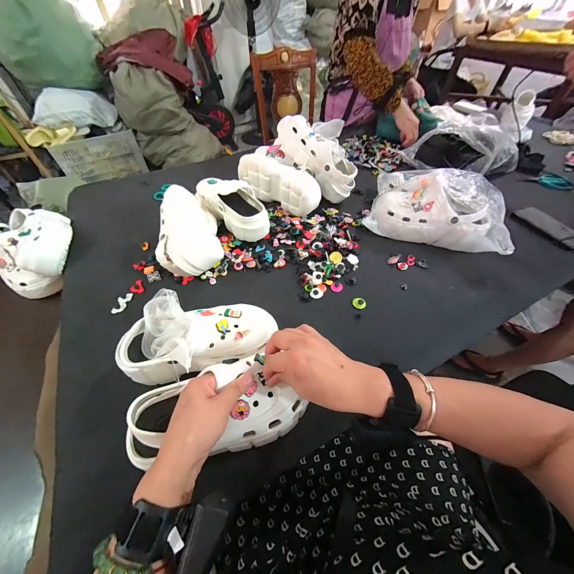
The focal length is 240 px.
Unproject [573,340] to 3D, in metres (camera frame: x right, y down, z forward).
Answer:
(1.028, 0.193, 0.865)

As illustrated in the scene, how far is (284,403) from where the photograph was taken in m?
0.33

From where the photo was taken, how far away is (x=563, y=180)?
0.78 metres

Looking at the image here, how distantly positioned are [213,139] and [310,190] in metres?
2.22

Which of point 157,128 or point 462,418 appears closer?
point 462,418

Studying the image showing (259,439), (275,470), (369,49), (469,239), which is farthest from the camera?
(369,49)

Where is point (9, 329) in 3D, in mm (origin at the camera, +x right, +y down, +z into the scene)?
(-730, 111, 634)

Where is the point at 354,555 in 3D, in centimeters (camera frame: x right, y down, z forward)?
(8.2, 32.3, 29.0)

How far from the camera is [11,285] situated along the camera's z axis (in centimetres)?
61.4

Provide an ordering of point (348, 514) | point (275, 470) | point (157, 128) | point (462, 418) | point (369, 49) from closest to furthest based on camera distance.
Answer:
point (462, 418)
point (348, 514)
point (275, 470)
point (369, 49)
point (157, 128)

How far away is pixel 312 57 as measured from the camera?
1.47 m

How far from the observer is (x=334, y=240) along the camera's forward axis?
600 millimetres

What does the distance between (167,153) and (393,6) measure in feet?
6.29

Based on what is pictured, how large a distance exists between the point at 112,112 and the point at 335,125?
2.15 m

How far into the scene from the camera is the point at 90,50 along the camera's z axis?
176.9 cm

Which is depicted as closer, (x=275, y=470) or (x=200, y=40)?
(x=275, y=470)

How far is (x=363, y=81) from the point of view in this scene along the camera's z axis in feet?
2.64

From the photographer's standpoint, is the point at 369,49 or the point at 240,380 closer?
the point at 240,380

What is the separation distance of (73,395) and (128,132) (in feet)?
7.77

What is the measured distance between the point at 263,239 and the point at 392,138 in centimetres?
77.1

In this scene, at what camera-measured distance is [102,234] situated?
2.225 feet

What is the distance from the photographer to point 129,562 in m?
0.20

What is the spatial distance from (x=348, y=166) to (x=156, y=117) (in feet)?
6.49
